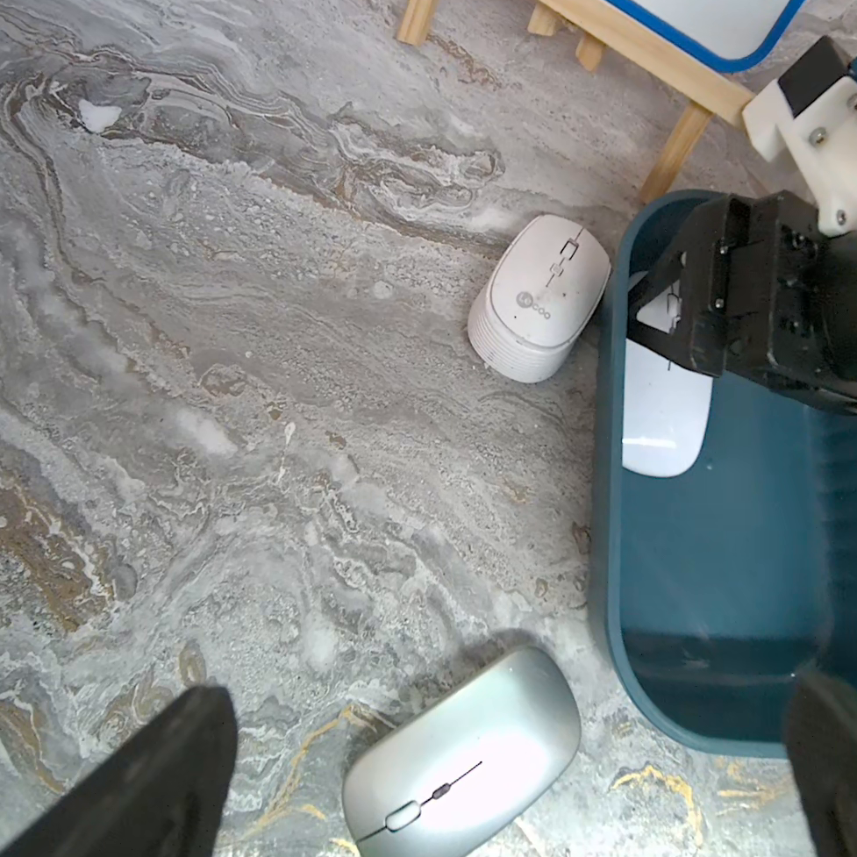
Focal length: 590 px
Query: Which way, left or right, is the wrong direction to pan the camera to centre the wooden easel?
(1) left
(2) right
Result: (1)
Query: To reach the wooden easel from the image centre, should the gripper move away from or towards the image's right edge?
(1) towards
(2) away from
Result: (1)
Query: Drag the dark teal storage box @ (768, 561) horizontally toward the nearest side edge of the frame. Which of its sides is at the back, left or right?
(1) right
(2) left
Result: (2)
